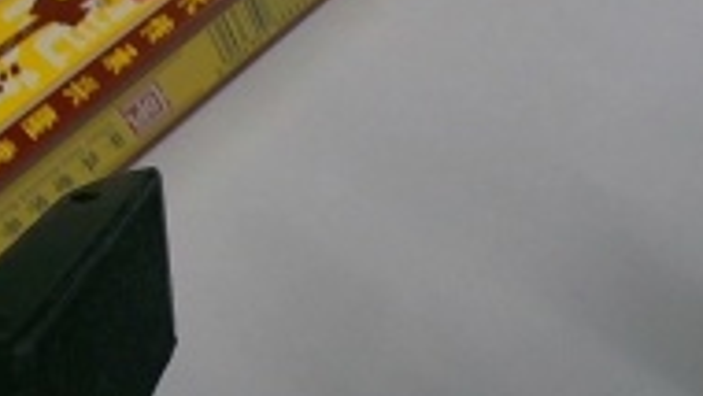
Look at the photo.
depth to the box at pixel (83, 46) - 18 centimeters
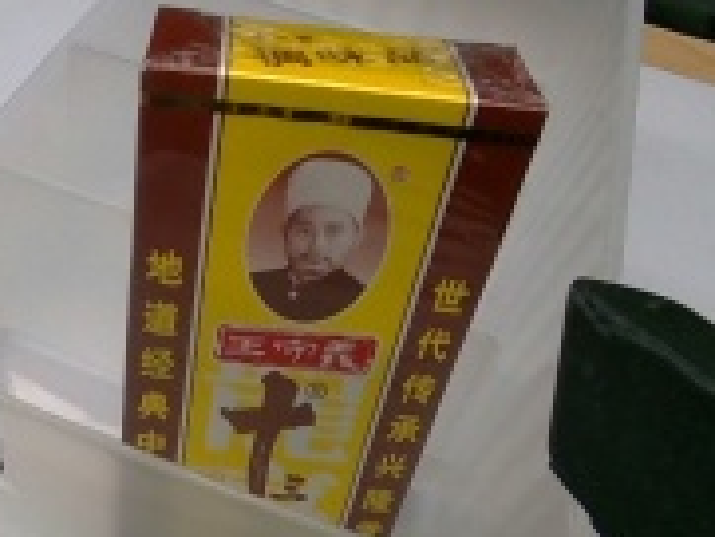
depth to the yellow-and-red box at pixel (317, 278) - 15 centimeters
